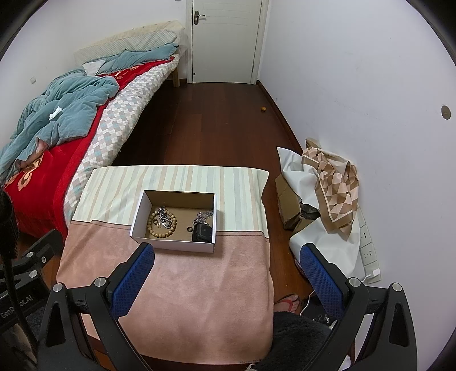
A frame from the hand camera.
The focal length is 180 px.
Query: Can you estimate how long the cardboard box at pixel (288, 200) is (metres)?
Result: Probably 0.249 m.
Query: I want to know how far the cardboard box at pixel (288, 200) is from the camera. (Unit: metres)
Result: It's about 0.837 m away.
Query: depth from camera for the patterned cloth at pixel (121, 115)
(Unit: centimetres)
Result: The depth is 68.4 cm.
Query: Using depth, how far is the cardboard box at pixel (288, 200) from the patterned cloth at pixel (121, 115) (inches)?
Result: It comes to 36.8 in.
